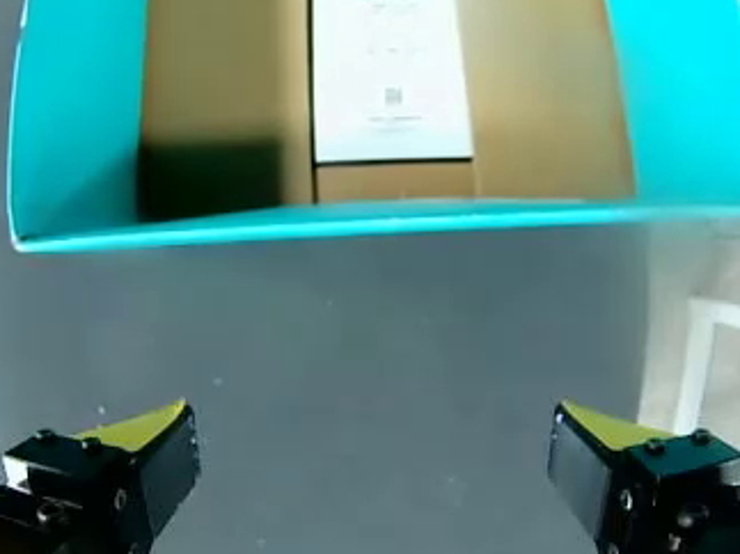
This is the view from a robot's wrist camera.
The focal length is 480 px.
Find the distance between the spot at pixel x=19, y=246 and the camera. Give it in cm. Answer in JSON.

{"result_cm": 19.4}

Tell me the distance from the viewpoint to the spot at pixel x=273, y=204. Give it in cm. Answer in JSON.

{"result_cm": 34.4}

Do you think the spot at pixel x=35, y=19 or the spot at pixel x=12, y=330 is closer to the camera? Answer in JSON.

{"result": "spot at pixel x=35, y=19"}

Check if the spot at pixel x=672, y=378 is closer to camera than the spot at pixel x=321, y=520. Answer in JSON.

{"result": false}

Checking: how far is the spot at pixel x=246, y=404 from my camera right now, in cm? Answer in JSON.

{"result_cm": 35.8}

